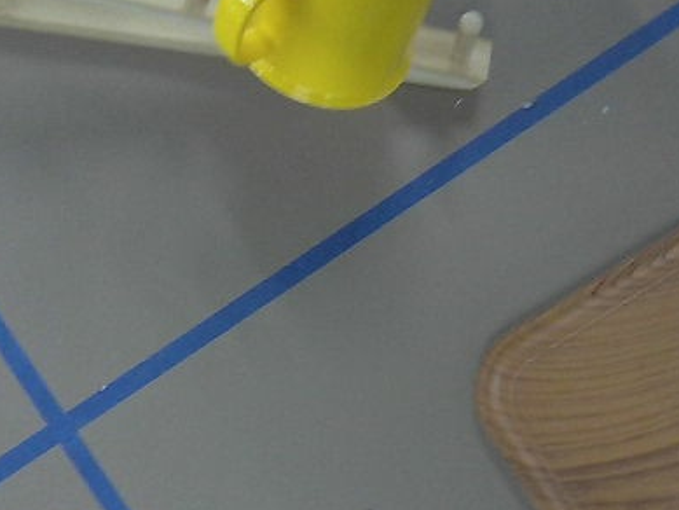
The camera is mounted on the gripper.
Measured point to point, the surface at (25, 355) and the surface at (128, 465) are 7.0 centimeters apart.
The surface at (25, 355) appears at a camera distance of 37.3 centimeters.
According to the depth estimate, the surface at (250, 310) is 37.3 centimeters from the camera.
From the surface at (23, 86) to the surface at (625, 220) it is 28.7 centimeters.
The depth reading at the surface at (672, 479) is 34.9 centimeters.
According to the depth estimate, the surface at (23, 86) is 38.4 centimeters from the camera.
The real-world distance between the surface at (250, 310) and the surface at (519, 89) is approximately 16.0 centimeters.
